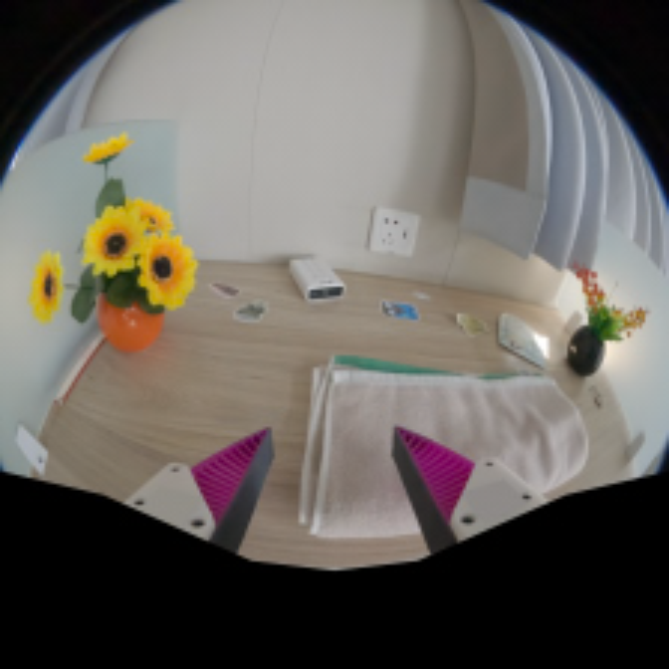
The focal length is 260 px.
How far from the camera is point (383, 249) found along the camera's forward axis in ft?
1.582

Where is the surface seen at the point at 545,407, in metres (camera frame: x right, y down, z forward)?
(0.278, 0.098, 0.248)

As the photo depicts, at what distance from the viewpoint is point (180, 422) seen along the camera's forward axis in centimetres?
21.8

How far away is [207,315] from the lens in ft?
1.175

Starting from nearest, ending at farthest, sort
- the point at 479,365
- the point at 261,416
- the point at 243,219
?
the point at 261,416 < the point at 479,365 < the point at 243,219

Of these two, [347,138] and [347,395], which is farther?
[347,138]

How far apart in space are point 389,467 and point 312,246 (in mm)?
414

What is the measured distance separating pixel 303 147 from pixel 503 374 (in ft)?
1.603

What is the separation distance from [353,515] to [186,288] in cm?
23.8

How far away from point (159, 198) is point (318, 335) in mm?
447

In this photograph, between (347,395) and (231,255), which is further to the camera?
(231,255)

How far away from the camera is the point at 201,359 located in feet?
0.949

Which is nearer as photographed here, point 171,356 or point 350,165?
point 171,356

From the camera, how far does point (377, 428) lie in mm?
229

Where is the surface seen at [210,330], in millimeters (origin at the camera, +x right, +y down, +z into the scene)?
(-171, -5, 333)

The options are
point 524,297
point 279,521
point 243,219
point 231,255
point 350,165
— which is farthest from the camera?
point 524,297

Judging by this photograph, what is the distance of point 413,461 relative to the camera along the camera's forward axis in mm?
111

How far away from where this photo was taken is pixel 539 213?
24.2cm

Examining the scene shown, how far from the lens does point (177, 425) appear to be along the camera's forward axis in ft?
0.705

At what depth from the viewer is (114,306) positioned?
0.188 meters

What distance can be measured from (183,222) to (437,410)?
0.554 metres

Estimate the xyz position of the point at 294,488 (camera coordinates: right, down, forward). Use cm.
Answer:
(-3.4, 13.0, 19.1)

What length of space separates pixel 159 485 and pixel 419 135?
0.537 metres
